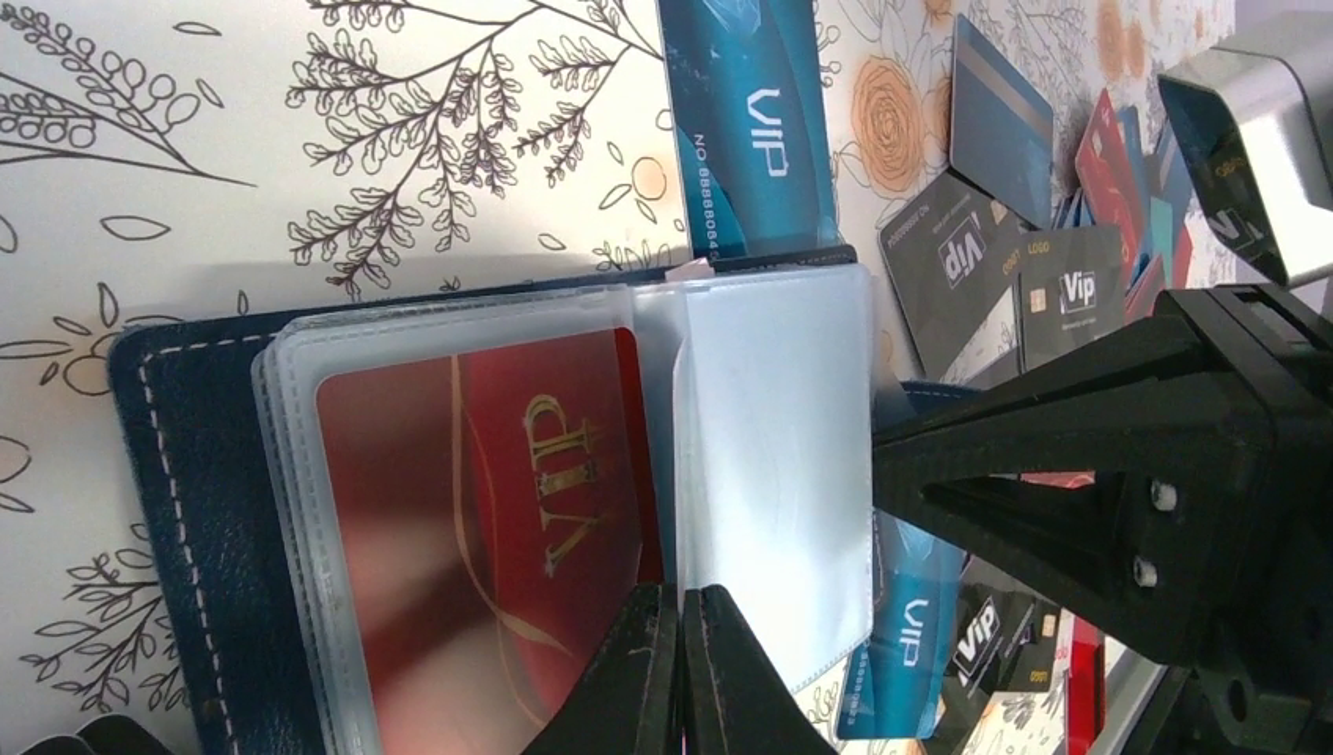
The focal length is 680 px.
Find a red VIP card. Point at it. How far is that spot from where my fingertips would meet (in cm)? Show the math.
Where the fingertips would meet: at (682, 621), depth ≈ 9.5 cm
Red VIP card: at (488, 471), depth ≈ 10.2 cm
Ahead = object depth - fingertip depth = 10.2 - 9.5 = 0.7 cm
Right of the fingertips ≈ -2.9 cm
Down from the fingertips ≈ -2.0 cm
Total distance = √(ahead² + right² + down²) = √(0.7² + (-2.9)² + (-2.0)²) = 3.6 cm
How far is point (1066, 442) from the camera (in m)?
0.145
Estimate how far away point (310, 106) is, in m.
0.097
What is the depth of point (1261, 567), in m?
0.135
